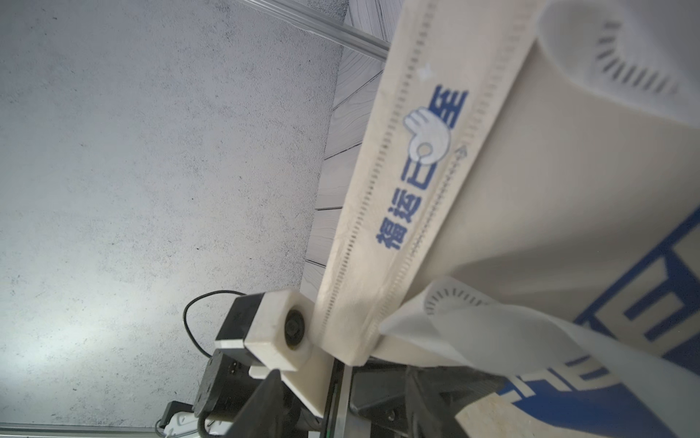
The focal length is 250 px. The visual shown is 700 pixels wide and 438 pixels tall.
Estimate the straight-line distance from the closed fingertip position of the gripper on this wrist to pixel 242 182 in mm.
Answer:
582

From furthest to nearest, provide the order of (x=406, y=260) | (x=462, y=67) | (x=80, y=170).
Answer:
(x=80, y=170)
(x=406, y=260)
(x=462, y=67)

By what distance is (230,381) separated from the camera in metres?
0.179

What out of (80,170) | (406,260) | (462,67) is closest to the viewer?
(462,67)

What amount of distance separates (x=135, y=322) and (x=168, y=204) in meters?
0.259

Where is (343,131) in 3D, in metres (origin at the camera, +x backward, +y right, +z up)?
(-0.640, -0.006, 0.245)

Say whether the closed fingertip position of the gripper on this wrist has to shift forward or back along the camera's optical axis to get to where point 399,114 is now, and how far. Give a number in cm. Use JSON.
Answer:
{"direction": "back", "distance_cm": 2.4}

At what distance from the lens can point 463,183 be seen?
76 millimetres

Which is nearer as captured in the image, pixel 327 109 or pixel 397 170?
pixel 397 170

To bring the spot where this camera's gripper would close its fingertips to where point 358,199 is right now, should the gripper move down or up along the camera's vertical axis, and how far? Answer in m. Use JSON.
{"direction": "up", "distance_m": 0.061}

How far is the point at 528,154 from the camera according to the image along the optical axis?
0.065 meters

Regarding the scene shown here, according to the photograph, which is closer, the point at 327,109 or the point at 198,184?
the point at 198,184

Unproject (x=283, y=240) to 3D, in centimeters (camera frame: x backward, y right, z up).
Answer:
(-62.4, -15.9, -1.9)

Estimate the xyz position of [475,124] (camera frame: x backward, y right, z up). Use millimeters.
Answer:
(-64, 34, 27)

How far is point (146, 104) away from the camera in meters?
0.538

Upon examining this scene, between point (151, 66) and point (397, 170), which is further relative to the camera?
point (151, 66)

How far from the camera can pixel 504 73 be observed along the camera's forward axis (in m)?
0.058

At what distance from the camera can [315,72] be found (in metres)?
0.620

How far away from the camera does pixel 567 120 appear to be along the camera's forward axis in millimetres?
58

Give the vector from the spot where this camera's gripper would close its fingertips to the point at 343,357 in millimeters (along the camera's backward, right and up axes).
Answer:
(-27, -1, -7)

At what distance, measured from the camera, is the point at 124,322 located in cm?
54.7

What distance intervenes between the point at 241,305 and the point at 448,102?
12.8 centimetres

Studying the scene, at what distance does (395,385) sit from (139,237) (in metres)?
0.643

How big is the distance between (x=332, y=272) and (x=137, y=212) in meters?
0.635

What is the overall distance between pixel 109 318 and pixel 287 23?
2.477ft

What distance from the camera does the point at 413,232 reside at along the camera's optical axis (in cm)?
8.2

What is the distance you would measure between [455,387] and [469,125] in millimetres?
112
